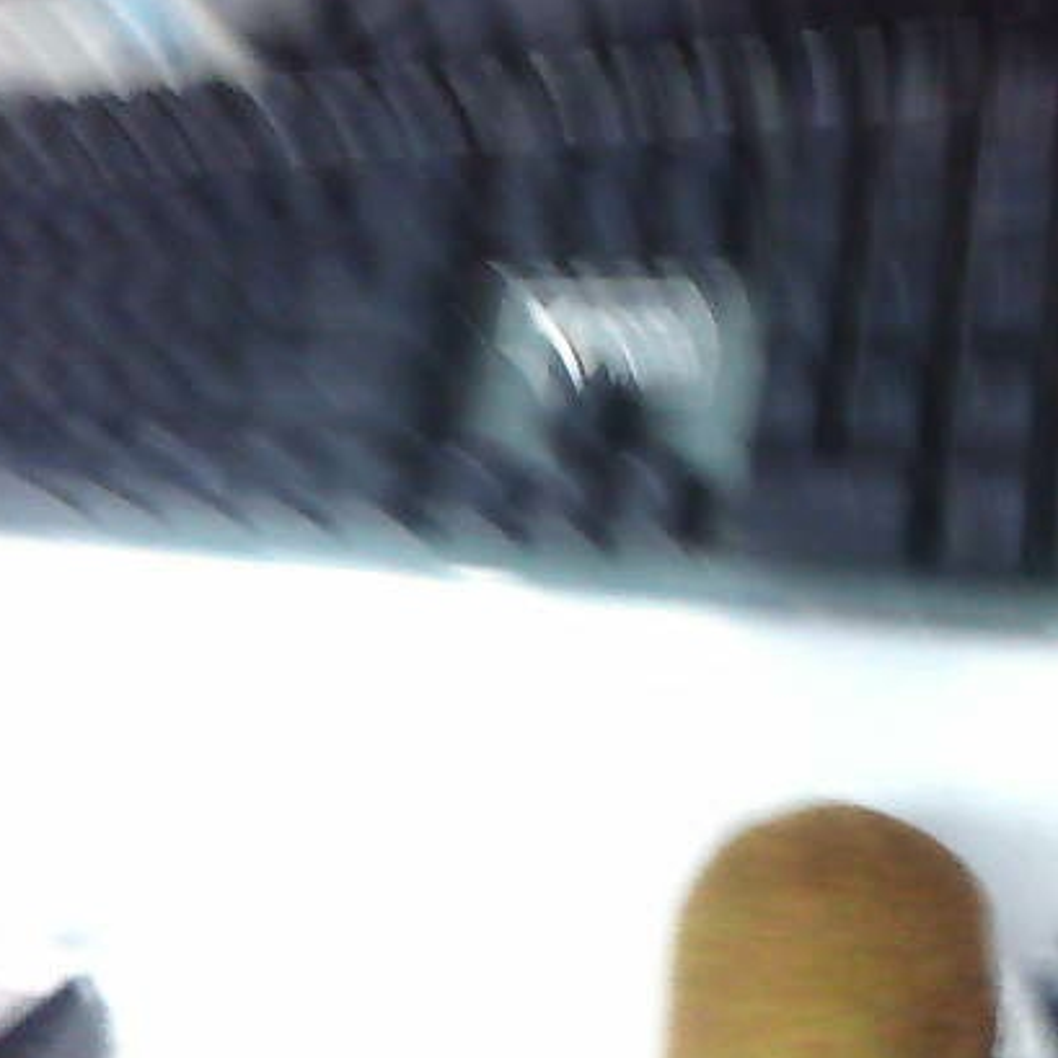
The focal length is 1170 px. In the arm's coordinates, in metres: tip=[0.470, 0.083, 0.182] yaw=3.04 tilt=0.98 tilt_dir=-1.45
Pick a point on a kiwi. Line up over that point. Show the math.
Kiwi: pixel (829, 976)
Going straight down, the gripper lands at: (790, 1007)
Error right in the image ≈ 0.007 m
Error up in the image ≈ 0.005 m
Image right, in the arm's axes = (cos(yaw), sin(yaw)) = (cos(3.04), sin(3.04)) = (-0.995, 0.101)
Image up, in the arm's axes = (-sin(yaw), cos(yaw)) = (-0.101, -0.995)
Move = error right × image right + error up × image up = 0.007 × (-0.995, 0.101) + 0.005 × (-0.101, -0.995) = (-0.007, -0.004) m
New position = tip + move = (0.470, 0.083) + (-0.007, -0.004) = (0.463, 0.079) m
Length of the move = √((-0.007)² + (-0.004)²) = 0.008 m
Already lined up (within 0.02 m)? 0.008 < 0.02, so yes
